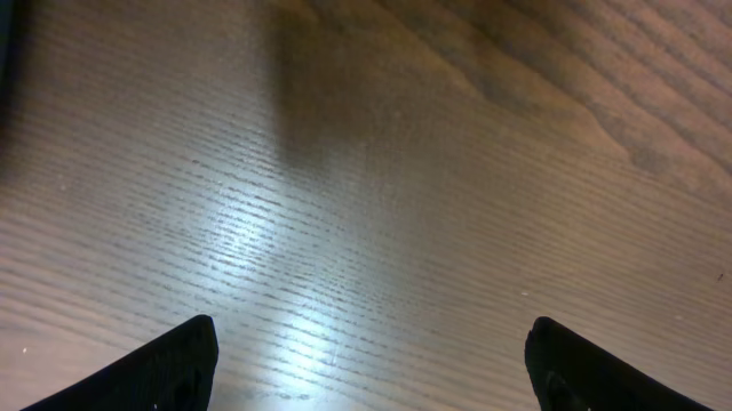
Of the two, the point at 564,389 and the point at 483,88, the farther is the point at 483,88.
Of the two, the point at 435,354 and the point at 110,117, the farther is the point at 435,354.
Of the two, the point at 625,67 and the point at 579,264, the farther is the point at 579,264.
